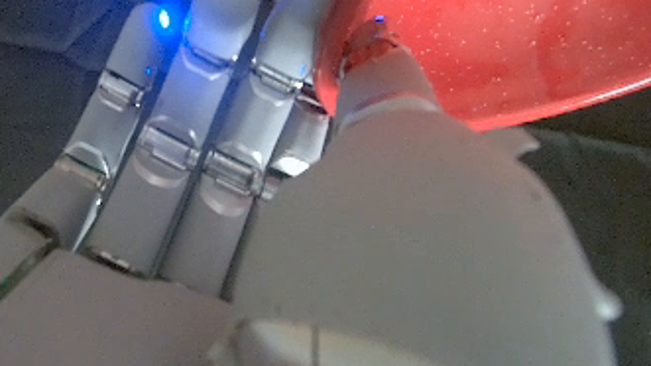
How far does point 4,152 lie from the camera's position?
42.4 centimetres

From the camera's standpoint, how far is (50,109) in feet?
1.42

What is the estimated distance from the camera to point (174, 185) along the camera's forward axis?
10.7cm

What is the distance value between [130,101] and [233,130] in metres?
0.03

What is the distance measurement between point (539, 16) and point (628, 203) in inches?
17.17

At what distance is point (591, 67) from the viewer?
18.7 cm

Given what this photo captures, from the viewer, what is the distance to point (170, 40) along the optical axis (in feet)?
0.39

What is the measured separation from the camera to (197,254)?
109 mm

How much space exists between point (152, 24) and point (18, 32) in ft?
1.43

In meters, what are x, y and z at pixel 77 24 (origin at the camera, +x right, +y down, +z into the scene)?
(-0.271, -0.163, 0.431)

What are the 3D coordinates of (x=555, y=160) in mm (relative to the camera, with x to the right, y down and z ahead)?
(227, -21, 530)

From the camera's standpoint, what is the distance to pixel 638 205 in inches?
21.65

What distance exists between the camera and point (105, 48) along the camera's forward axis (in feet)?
1.45

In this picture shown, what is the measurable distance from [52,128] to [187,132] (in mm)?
426

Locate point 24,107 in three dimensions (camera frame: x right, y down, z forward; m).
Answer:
(-0.337, -0.080, 0.427)

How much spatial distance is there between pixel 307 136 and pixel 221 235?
34mm

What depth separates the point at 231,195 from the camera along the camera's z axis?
0.11 meters

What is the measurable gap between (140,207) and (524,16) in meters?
0.15
